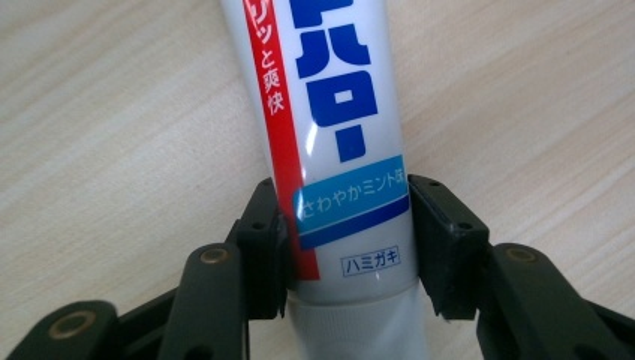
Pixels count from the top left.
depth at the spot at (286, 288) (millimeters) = 82
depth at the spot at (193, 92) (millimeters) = 115
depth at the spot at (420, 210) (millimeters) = 84
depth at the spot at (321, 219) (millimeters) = 76
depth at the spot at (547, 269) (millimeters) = 63
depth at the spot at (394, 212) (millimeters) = 79
